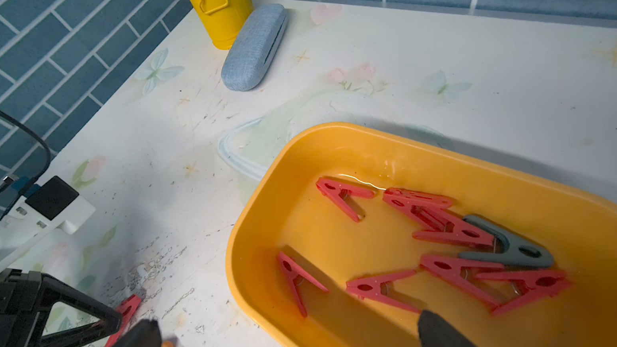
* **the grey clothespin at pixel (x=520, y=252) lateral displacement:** Right: 18.2 centimeters.
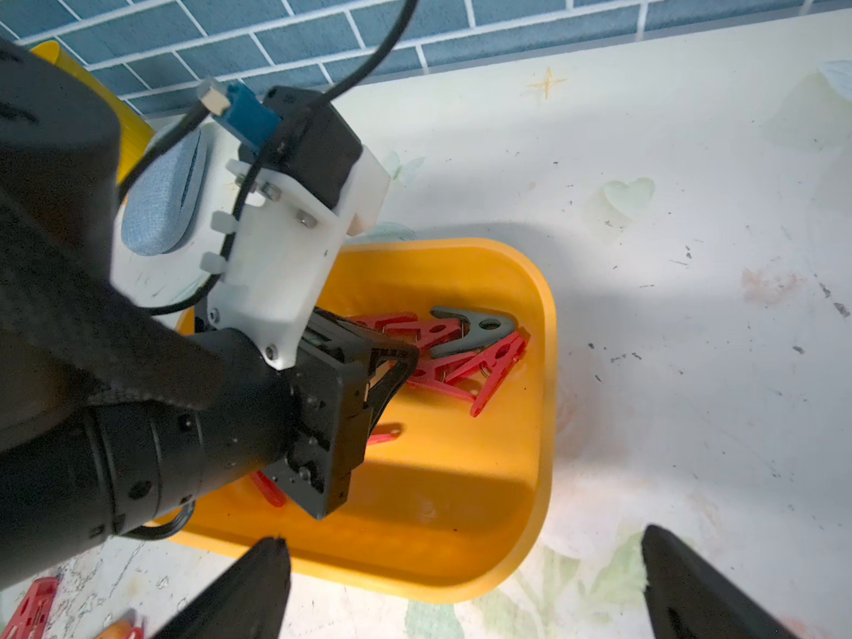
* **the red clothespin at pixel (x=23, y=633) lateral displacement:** Left: 31.4 centimeters.
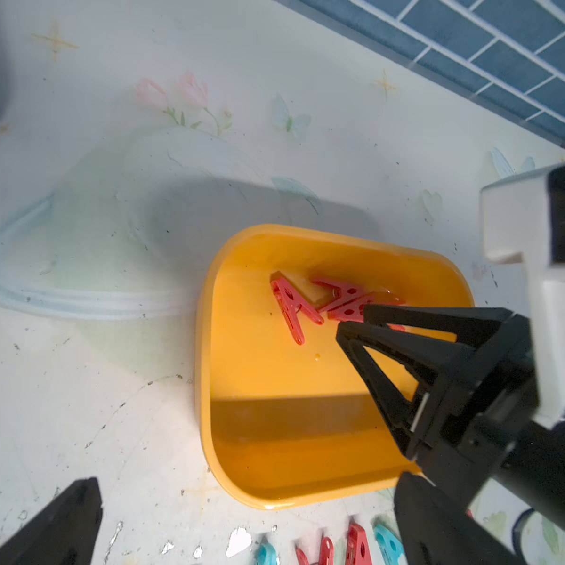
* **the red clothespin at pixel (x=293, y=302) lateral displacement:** Right: 3.8 centimeters.
